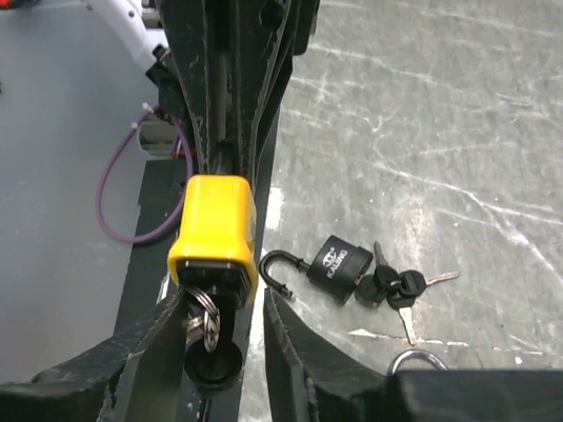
Q: how far away is the black padlock near (341, 263) from the camera in this shot
Measure in inches. Format: JSON
A: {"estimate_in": 16.4}
Q: Guess how far the black key near (414, 283) is from the lens. Measure in inches. Format: JSON
A: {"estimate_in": 16.2}
Q: To grasp the black key near (414, 283), what opening width is needed in inches? Format: JSON
A: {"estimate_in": 1.0}
Q: What distance separates the black key near (414, 283) from the black padlock near (341, 263) in inches? Format: JSON
A: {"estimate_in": 2.9}
